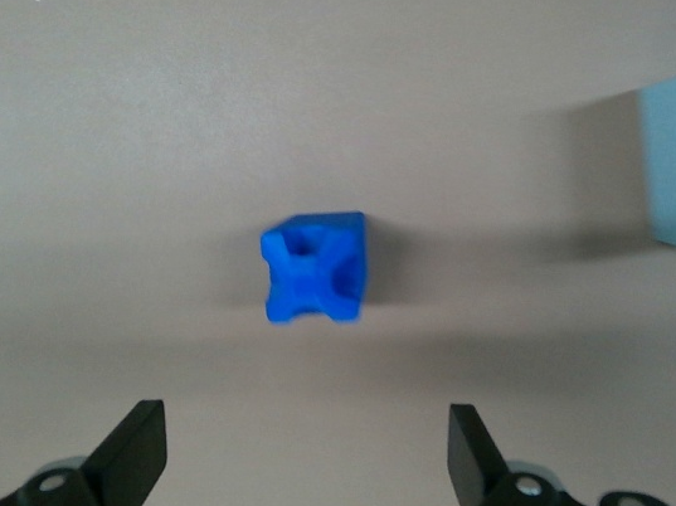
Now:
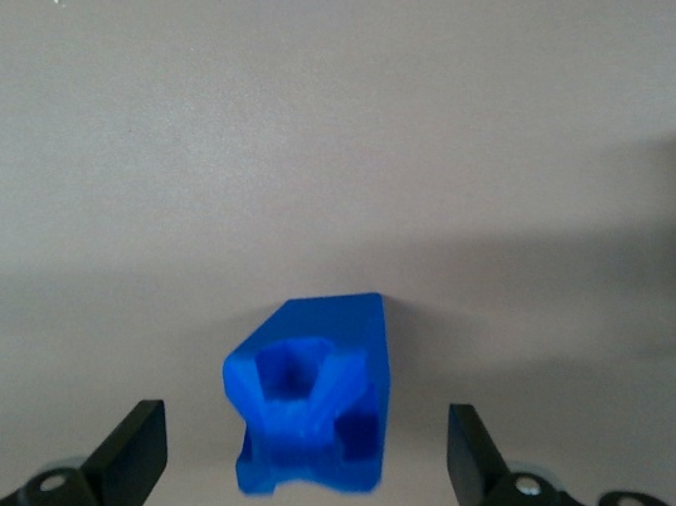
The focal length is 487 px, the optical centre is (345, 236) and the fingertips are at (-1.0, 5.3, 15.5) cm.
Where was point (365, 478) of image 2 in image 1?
[350, 312]
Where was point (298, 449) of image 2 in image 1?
[310, 286]
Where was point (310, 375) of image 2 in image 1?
[317, 243]
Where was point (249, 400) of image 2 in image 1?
[278, 256]
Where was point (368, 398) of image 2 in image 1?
[353, 265]
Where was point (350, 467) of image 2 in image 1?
[341, 301]
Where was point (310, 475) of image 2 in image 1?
[316, 306]
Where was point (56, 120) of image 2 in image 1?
[121, 71]
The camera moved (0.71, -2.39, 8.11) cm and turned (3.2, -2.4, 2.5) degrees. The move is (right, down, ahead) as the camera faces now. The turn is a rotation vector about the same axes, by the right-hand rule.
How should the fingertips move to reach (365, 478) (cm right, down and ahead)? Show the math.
Same point in image 1: (350, 312)
Lens distortion: small
With the camera's turn undone = (350, 312) rotated by (-3.2, 2.4, -2.5) degrees = (375, 340)
Parallax in y = 340 - 478 = -138 px
Pixels from centre = 340 - 236 = 104 px
Depth = (focal length · move down - pixels from centre · move ahead) / parallax = (487 · (-2.39) - 104 · 8.11) / (-138) = (-1163.93 - 843.44) / (-138) = -2007.37 / (-138) = 14.5 cm
Right of the camera = (x - centre x) · depth / focal length = (365 - 345) · 14.5 / 487 = 0.6 cm
Down from the camera = (y - centre y) · depth / focal length = (478 - 236) · 14.5 / 487 = 7.2 cm
Offset = (right, down, depth) - fingertips = (0.6, 7.2, 14.5) - (-1.0, 5.3, 15.5) = (1.6, 1.9, -1.0) cm
Between the fingers? no
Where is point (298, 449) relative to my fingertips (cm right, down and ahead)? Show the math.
Same point in image 1: (310, 286)
Lens distortion: small
With the camera's turn undone = (310, 286) rotated by (-3.2, 2.4, -2.5) degrees = (333, 315)
Parallax in y = 315 - 449 = -134 px
Pixels from centre = 315 - 236 = 79 px
Depth = (focal length · move down - pixels from centre · move ahead) / parallax = (487 · (-2.39) - 79 · 8.11) / (-134) = (-1163.93 - 640.69) / (-134) = -1804.62 / (-134) = 13.5 cm
Right of the camera = (x - centre x) · depth / focal length = (298 - 345) · 13.5 / 487 = -1.3 cm
Down from the camera = (y - centre y) · depth / focal length = (449 - 236) · 13.5 / 487 = 5.9 cm
Offset = (right, down, depth) - fingertips = (-1.3, 5.9, 13.5) - (-1.0, 5.3, 15.5) = (-0.3, 0.6, -2.0) cm
Between the fingers? yes
